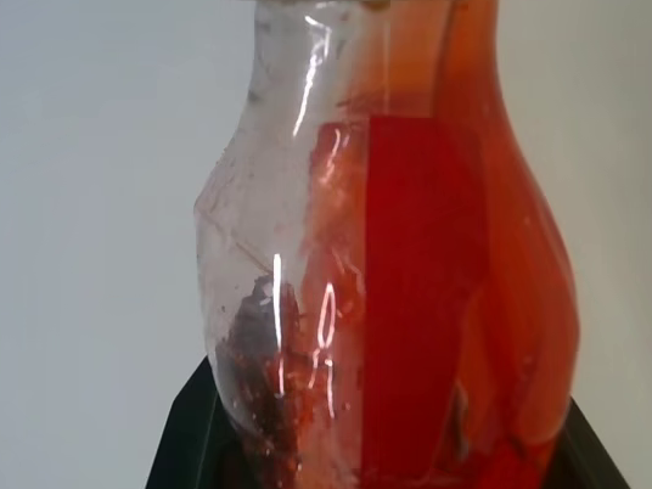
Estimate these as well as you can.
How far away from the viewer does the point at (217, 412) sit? 0.064 m
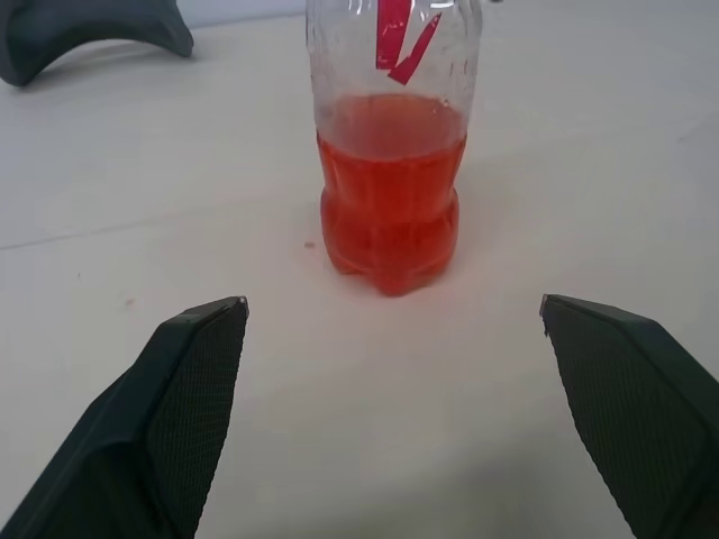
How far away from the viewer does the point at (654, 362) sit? 0.067 m
